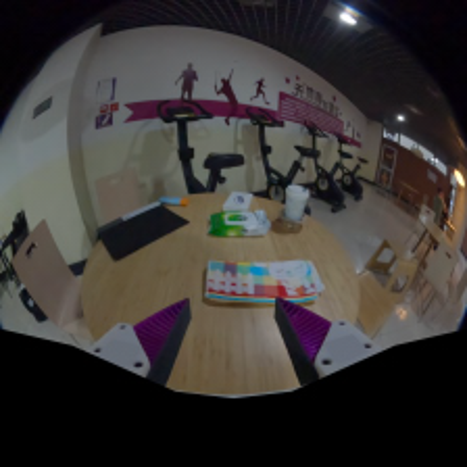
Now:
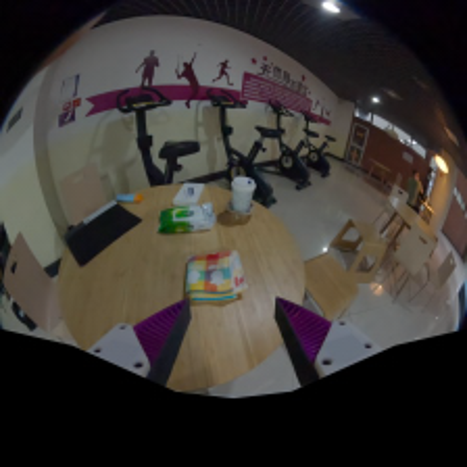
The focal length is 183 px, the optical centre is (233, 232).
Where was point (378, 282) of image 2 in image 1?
[407, 303]
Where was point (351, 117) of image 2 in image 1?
[380, 139]
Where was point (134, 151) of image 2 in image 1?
[174, 162]
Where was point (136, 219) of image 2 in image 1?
[183, 221]
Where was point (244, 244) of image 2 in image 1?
[299, 252]
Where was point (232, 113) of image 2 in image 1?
[270, 132]
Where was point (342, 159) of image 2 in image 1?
[373, 182]
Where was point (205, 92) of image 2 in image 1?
[244, 110]
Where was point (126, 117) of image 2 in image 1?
[166, 128]
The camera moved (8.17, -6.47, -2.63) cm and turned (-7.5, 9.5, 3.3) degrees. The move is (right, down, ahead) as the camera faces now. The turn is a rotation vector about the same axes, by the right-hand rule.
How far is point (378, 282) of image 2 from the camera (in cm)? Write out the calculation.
In image 1: (407, 303)
Lens distortion: too large to triangulate
Depth ≈ 157.7 cm
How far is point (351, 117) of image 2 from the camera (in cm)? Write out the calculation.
In image 1: (380, 139)
Lens distortion: too large to triangulate
Depth ≈ 476.8 cm
